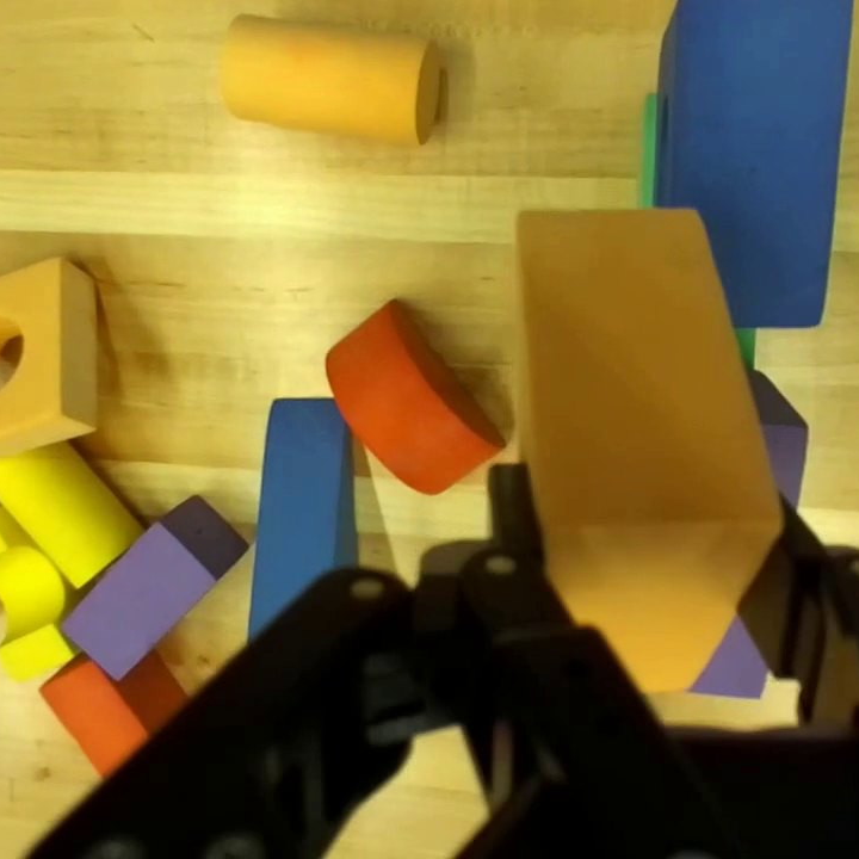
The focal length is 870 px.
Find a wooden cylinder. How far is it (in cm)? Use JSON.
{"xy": [311, 75], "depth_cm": 31.6}
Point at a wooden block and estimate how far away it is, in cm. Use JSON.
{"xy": [36, 306], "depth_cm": 36.2}
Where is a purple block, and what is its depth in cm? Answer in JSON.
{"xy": [158, 580], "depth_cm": 38.0}
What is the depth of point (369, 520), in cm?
39.8
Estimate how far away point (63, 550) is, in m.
0.388
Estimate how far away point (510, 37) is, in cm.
33.8
